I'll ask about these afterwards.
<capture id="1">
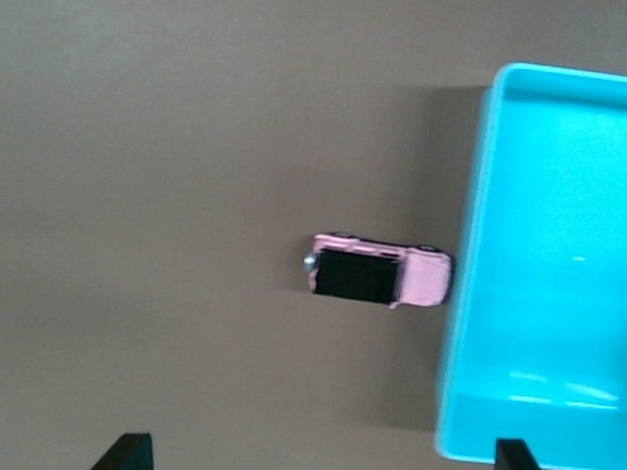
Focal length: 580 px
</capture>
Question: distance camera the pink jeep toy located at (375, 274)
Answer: 504 millimeters.

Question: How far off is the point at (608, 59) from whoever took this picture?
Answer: 490 millimeters.

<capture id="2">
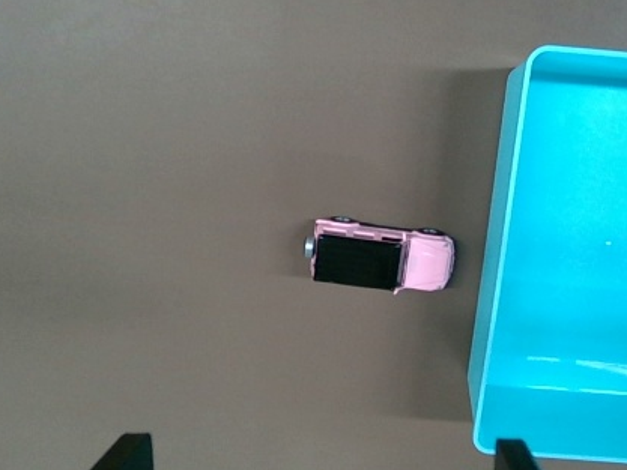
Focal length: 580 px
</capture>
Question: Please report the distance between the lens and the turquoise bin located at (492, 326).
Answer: 431 millimeters.

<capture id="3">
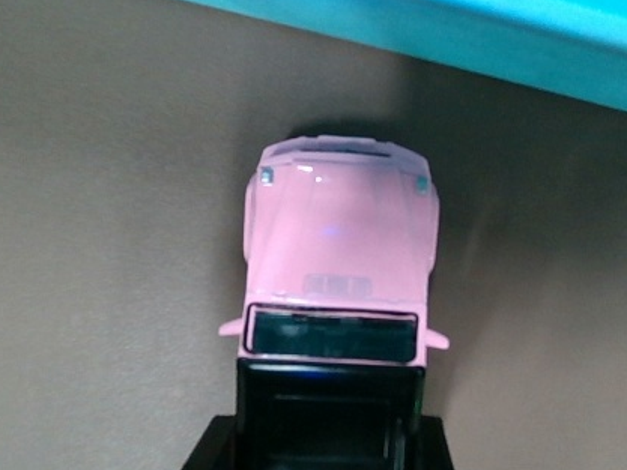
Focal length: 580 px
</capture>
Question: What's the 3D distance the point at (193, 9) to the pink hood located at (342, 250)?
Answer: 85 millimeters.

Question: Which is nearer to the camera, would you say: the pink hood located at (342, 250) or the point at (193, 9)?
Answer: The pink hood located at (342, 250).

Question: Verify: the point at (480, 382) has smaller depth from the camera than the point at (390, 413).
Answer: No.

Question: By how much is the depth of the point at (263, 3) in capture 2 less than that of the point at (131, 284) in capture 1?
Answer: 84 millimeters.

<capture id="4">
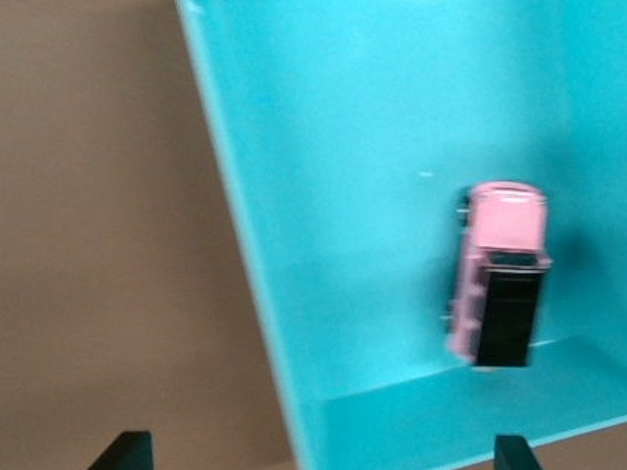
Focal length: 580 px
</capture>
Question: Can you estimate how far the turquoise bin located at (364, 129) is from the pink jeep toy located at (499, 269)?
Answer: 127 millimeters.

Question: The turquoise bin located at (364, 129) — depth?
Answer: 384 millimeters.

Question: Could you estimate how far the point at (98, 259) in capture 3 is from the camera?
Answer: 184 millimeters.

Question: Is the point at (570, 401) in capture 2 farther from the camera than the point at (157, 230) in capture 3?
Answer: Yes.

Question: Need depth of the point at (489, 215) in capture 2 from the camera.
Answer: 517 millimeters.

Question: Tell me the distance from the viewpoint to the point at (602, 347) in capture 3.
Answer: 181 millimeters.

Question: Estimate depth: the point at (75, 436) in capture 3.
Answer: 193 millimeters.

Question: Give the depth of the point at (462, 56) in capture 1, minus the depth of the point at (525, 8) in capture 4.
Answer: 133 millimeters.

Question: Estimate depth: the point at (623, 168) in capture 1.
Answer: 503 millimeters.

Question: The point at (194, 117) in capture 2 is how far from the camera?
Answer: 523 millimeters.

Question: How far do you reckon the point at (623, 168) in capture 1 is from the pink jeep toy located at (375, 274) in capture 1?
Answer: 245 millimeters.

